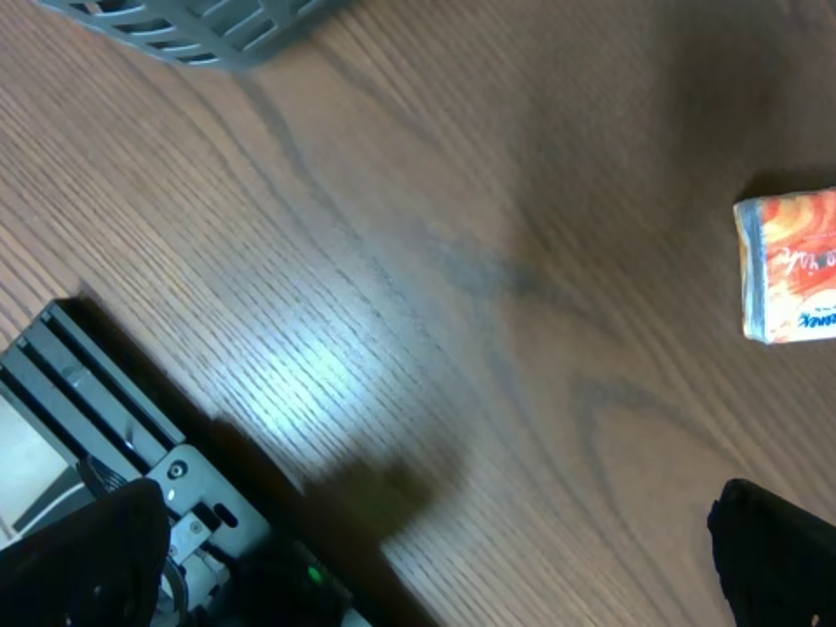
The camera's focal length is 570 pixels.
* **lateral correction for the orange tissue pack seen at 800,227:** Right.
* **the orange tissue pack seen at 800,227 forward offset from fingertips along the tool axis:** 7.5 in.
